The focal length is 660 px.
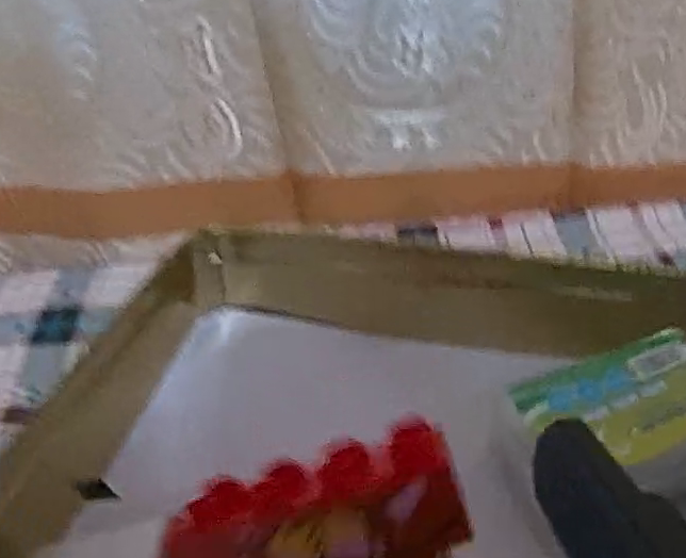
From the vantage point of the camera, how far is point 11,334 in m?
0.269

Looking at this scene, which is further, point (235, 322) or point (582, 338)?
point (235, 322)

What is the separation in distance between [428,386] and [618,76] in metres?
0.198

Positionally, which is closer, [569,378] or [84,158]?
[569,378]

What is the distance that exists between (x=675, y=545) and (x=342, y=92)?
0.843ft

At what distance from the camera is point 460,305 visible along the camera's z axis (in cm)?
24.1

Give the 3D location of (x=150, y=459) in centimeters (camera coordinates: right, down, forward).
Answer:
(-6.3, 6.1, 20.5)

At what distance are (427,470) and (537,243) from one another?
22.2 centimetres

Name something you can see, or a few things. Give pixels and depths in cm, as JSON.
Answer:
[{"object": "red block", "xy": [324, 513], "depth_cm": 12.5}]

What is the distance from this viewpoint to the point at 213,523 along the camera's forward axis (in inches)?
4.98

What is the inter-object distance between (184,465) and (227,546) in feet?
0.270

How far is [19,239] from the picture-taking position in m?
0.327

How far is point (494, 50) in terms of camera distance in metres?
0.285

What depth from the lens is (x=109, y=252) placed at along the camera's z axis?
1.056 feet

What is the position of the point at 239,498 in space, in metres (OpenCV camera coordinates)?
(-0.021, 0.046, 0.129)

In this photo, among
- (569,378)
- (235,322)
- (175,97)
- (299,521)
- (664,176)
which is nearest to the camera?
(299,521)

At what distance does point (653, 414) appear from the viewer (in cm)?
18.3

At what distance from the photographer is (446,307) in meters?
0.243
